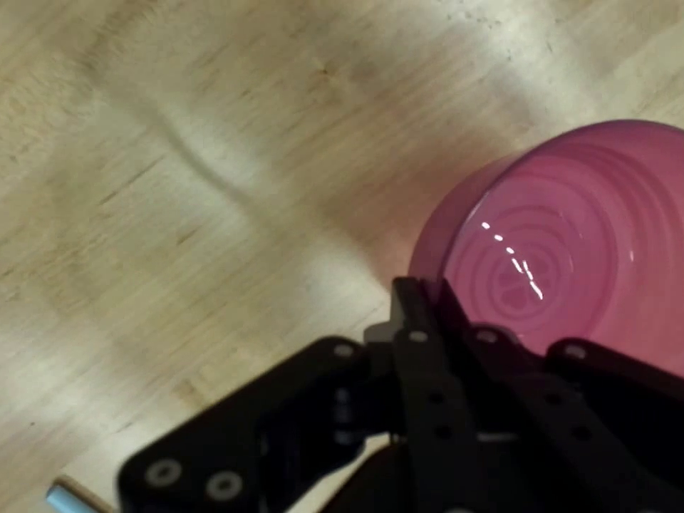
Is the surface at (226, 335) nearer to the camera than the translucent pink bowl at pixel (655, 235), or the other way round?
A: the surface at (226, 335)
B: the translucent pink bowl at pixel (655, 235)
B: the translucent pink bowl at pixel (655, 235)
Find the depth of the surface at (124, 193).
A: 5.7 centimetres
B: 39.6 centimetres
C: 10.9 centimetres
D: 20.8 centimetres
D: 20.8 centimetres
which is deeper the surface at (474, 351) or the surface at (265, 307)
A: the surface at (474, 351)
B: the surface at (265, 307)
B: the surface at (265, 307)
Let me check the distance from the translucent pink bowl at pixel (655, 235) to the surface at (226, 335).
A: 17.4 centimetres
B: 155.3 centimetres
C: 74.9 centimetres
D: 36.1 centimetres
A: 17.4 centimetres
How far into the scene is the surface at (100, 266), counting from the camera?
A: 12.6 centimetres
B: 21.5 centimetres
B: 21.5 centimetres
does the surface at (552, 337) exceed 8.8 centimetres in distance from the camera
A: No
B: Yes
B: Yes
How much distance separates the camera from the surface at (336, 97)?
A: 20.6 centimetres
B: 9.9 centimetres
A: 20.6 centimetres
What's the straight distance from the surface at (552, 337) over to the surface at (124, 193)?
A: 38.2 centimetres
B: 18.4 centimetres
B: 18.4 centimetres
